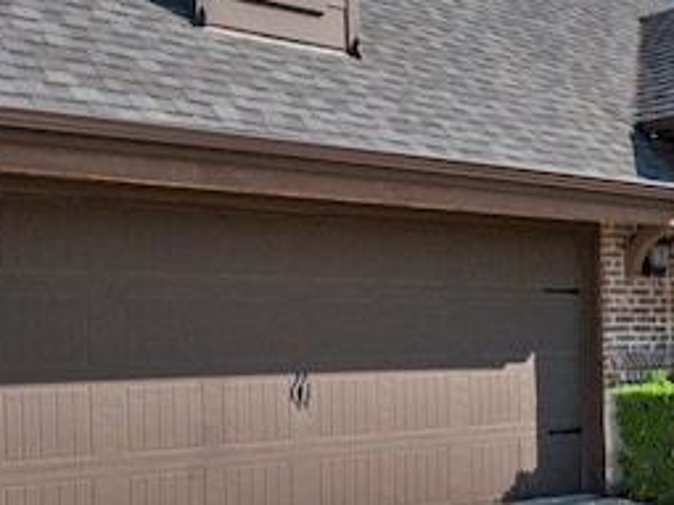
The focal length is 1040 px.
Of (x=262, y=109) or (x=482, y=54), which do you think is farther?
(x=482, y=54)

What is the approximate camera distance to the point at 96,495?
700 centimetres

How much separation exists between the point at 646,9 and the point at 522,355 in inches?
245

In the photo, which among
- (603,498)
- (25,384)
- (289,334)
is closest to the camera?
(25,384)

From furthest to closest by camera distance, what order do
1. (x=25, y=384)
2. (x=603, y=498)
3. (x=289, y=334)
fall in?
(x=603, y=498)
(x=289, y=334)
(x=25, y=384)

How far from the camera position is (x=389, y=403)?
8559 millimetres

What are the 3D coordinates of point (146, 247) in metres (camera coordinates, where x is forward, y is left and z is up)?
(7.27, 1.35, 0.04)

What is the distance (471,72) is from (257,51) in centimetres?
242

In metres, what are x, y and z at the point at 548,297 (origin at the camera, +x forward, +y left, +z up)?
(9.68, -1.89, -0.39)

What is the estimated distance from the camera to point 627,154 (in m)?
9.85

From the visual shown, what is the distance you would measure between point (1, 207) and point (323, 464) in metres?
3.22

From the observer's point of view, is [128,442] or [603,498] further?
[603,498]

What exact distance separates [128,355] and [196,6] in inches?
114

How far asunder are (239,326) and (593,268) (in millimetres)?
3806

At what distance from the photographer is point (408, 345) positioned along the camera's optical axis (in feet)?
28.4

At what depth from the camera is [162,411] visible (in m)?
7.31

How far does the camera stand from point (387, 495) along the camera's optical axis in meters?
8.56

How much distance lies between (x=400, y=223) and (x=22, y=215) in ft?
10.6

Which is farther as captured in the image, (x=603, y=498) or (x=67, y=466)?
(x=603, y=498)

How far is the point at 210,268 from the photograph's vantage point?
7.57 m

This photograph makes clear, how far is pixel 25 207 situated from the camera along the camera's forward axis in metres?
6.71

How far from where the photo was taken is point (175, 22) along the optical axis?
26.4 feet

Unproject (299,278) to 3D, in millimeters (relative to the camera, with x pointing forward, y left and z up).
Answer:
(8055, 295, -198)
